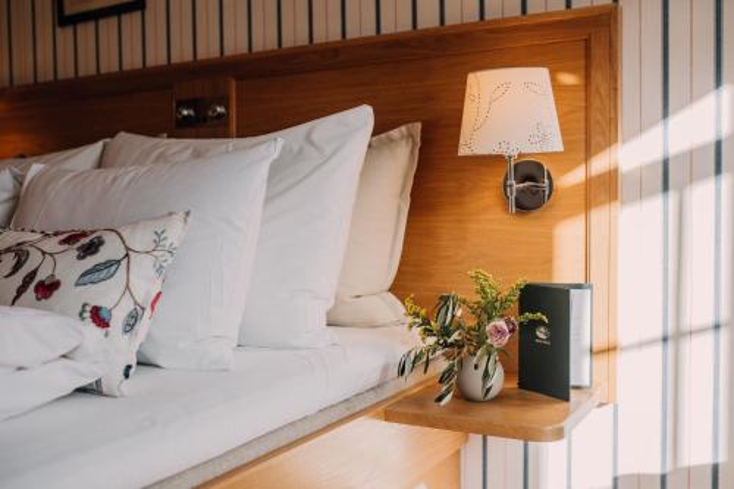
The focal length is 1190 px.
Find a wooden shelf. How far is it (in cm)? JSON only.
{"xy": [498, 413], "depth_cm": 225.0}
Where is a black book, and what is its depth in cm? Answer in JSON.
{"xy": [555, 339], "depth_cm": 229.8}
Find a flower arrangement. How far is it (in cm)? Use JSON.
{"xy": [466, 332], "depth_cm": 235.5}
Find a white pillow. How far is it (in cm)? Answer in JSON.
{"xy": [288, 221], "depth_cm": 238.9}
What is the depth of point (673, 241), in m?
2.525
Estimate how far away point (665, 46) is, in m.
2.516
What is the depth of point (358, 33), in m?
2.884
